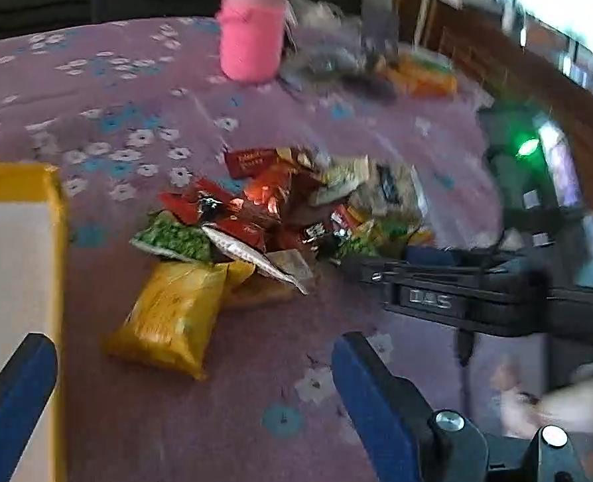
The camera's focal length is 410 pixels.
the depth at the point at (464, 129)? The camera is 51.8 centimeters from the point at (464, 129).
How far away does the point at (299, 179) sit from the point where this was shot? Around 31.6 centimeters.
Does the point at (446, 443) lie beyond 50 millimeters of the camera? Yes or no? Yes.
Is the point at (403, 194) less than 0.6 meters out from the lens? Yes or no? Yes.
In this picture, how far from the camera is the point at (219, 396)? Its depth is about 20.9 centimeters.
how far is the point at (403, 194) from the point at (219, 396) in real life 23.1 centimeters
